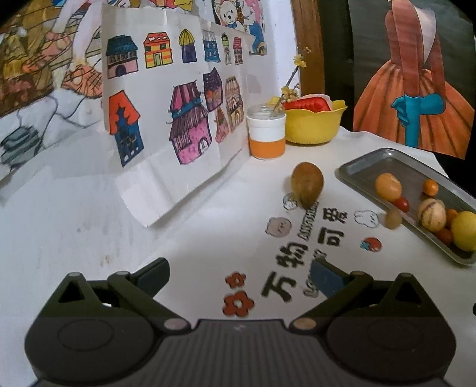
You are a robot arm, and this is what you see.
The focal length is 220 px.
Is there a yellow bowl in this image? Reply YES or NO. YES.
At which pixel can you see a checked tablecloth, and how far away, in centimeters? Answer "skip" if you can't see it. skip
Find the metal tray. Give the pixel, then the depth in centimeters. Answer "skip" if you can't see it. x=369, y=162, 40 cm
Is the orange-and-white jar more than 20 cm wide, edge to edge? Reply YES or NO. Answer "skip" if you can't see it. NO.
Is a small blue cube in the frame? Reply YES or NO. NO.
